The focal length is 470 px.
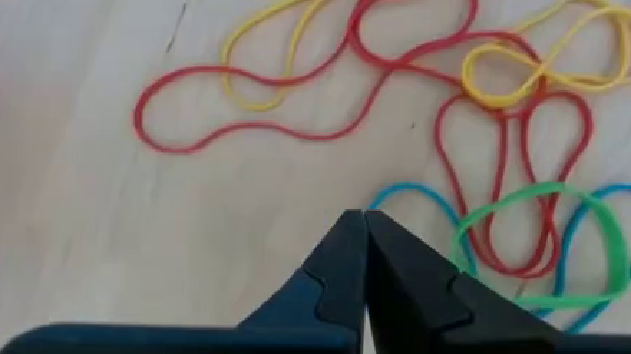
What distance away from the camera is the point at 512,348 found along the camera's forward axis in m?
0.042

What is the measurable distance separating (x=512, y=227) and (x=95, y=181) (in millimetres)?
166

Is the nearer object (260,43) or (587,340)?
(587,340)

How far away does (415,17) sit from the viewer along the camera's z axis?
18.2 cm

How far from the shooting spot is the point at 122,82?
18.4 centimetres

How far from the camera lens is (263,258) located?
18.5 cm

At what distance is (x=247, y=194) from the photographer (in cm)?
18.4

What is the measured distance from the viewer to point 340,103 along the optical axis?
183mm

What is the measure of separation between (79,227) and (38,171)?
2.9 centimetres

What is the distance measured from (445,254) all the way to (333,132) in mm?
64

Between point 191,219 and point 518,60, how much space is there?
143 mm

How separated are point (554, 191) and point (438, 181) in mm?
44

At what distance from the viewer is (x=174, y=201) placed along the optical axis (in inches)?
7.26

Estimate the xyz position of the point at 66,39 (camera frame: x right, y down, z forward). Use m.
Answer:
(-0.102, -0.056, 0.184)

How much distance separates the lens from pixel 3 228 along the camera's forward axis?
185mm

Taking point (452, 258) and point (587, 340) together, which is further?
point (452, 258)

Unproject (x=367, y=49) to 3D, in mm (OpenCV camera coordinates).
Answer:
(21, -51, 182)

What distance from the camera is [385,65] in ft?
0.593

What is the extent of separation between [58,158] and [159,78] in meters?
0.053

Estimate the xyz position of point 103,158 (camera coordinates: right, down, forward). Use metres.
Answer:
(-0.085, -0.008, 0.184)

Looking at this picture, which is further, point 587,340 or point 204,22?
point 204,22
